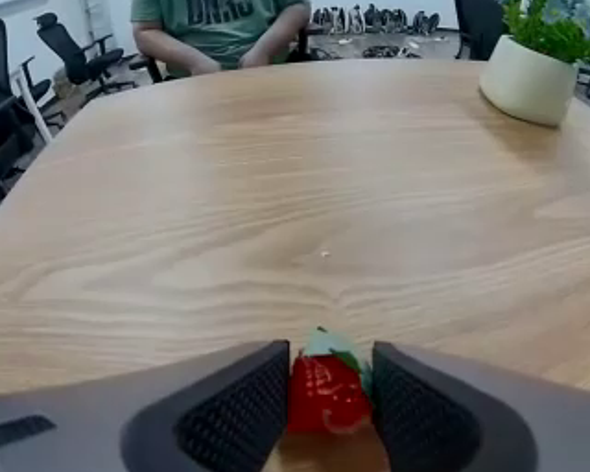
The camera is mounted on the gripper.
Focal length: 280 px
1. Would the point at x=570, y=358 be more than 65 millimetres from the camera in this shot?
Yep.
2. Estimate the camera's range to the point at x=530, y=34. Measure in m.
0.186 metres.
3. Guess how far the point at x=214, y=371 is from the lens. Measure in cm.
8.5 centimetres.
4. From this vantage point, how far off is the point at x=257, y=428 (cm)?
8.9 centimetres.
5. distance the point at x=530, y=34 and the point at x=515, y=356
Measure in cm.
32.0 centimetres.
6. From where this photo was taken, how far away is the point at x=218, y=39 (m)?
0.755 metres.
